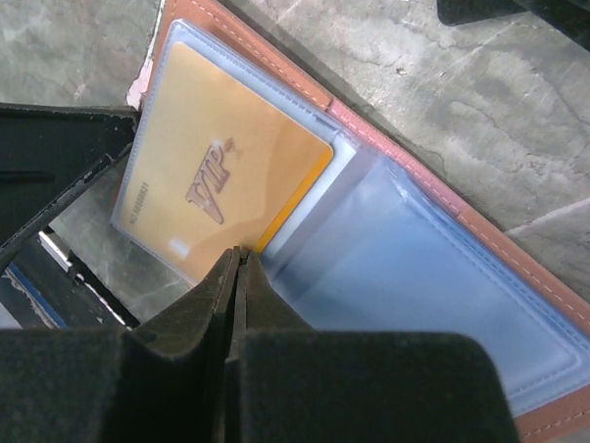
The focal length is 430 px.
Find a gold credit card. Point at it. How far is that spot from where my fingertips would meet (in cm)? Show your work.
Where the fingertips would meet: pixel (240, 259), depth ≈ 14.9 cm
Gold credit card: pixel (226, 163), depth ≈ 13.3 cm
Forward = object depth − fingertip depth = 13.3 − 14.9 = -1.6 cm
Right of the fingertips ≈ -0.4 cm
Down from the fingertips ≈ -3.2 cm
Distance = √(forward² + right² + down²) = √((-1.6)² + (-0.4)² + (-3.2)²) = 3.6 cm
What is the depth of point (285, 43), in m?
0.118
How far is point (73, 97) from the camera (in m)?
0.185
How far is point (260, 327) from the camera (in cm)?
8.1
